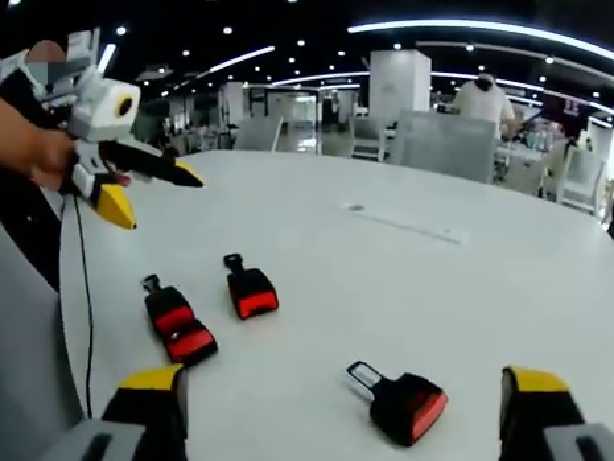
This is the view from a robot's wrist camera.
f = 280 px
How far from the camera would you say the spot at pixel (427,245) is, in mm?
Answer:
447 millimeters
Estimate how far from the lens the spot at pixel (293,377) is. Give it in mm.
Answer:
222 millimeters
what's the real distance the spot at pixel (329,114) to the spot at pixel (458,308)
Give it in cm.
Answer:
624.2 centimeters
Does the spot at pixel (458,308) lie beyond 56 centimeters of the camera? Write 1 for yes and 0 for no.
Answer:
0
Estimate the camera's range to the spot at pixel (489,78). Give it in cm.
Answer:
170.6 centimeters
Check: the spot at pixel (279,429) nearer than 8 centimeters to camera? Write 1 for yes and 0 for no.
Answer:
0
